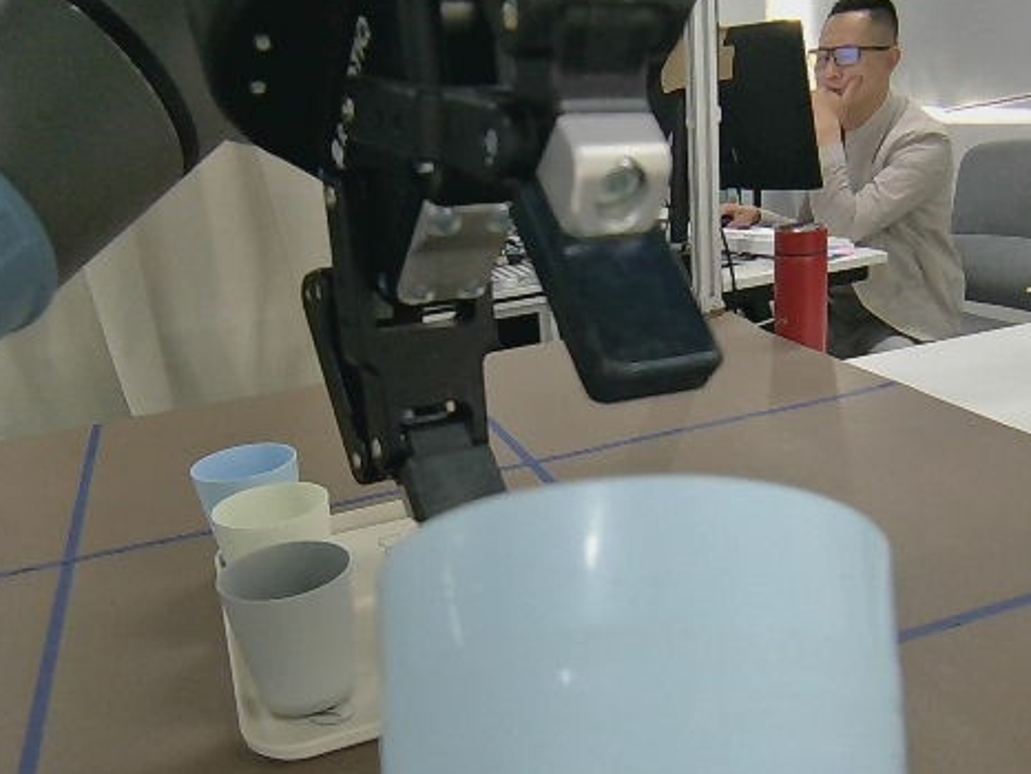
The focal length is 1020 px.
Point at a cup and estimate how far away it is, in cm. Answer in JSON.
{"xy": [644, 748], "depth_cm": 10.4}
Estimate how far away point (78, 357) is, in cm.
169.8
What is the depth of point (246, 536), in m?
0.65
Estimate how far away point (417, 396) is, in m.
0.30
